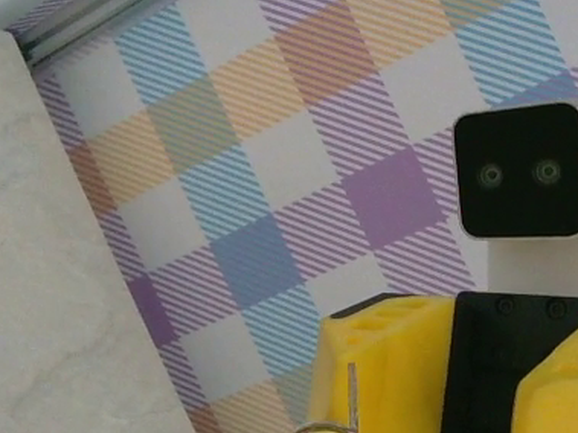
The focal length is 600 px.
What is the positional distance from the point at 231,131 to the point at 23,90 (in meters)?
0.219

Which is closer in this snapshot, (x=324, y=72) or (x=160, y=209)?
(x=324, y=72)

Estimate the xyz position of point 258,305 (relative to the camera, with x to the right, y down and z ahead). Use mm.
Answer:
(-35, 106, 711)

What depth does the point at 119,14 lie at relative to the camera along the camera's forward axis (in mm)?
724

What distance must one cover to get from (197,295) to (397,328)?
1.986 feet

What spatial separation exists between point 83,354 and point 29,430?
0.098m

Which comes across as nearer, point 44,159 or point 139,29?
point 44,159

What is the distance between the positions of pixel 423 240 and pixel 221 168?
0.812ft

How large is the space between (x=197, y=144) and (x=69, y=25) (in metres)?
0.197

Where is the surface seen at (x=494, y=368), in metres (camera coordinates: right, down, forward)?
(0.064, 0.047, 0.178)

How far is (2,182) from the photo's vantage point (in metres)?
0.575

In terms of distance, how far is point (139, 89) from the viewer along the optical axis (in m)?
0.738

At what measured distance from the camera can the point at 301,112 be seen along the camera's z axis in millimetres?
684

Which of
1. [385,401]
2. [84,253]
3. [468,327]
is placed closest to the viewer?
[385,401]

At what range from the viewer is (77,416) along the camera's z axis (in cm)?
52.1

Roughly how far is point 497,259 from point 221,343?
56.6 centimetres

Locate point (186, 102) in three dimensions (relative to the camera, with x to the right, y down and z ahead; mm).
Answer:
(-117, -131, 722)

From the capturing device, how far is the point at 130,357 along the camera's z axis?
621 millimetres

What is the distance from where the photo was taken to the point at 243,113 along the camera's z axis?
704 mm

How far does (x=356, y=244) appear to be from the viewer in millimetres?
674

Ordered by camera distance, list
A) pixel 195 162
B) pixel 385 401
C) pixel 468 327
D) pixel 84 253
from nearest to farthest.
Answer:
pixel 385 401, pixel 468 327, pixel 84 253, pixel 195 162

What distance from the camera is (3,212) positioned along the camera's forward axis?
559mm

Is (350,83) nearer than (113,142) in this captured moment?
Yes
